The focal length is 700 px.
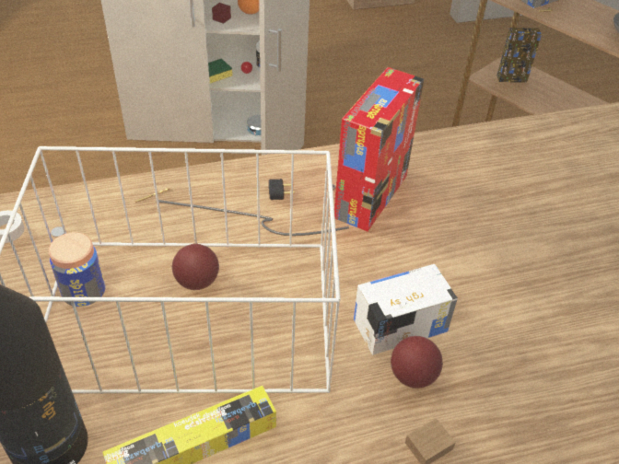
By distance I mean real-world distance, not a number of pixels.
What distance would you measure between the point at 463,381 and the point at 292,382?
9.01 inches

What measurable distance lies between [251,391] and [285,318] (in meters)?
0.153

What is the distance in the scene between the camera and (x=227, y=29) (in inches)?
84.24

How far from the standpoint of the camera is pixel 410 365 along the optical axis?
868mm

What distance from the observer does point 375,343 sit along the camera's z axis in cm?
92.6

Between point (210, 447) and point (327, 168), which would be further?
point (327, 168)

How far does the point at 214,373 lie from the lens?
2.824 feet

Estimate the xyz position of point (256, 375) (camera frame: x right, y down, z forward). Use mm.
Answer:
(-69, 188, 916)

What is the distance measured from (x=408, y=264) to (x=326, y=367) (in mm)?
231

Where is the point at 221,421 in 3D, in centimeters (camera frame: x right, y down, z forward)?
(-10.4, 22.3, 82.4)

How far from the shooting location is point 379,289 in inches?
36.50

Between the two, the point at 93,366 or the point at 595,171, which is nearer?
the point at 93,366

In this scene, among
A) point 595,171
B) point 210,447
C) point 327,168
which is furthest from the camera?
point 595,171

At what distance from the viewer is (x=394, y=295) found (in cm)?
92.0

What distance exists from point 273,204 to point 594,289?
515 millimetres

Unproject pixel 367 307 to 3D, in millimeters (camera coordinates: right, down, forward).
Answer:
(77, 100, 916)

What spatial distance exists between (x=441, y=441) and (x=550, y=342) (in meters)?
0.243

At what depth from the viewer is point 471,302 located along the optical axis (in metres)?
1.016

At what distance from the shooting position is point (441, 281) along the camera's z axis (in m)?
0.941

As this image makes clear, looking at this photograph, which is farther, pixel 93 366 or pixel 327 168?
pixel 327 168

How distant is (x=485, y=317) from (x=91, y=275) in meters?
0.554

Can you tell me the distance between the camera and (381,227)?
111.7 cm

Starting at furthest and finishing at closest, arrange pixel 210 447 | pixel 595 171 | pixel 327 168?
1. pixel 595 171
2. pixel 327 168
3. pixel 210 447
